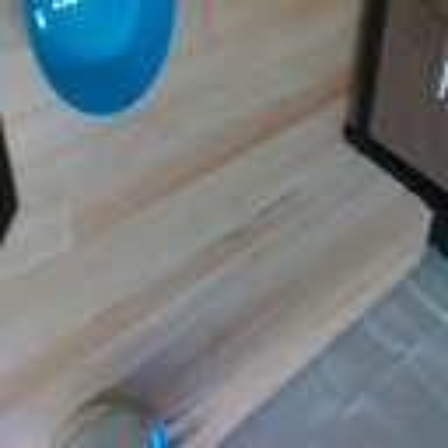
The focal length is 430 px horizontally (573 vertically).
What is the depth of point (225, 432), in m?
0.677
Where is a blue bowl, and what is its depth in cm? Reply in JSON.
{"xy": [99, 57], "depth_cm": 34.1}
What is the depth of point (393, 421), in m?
0.773
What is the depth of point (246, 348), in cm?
63.2
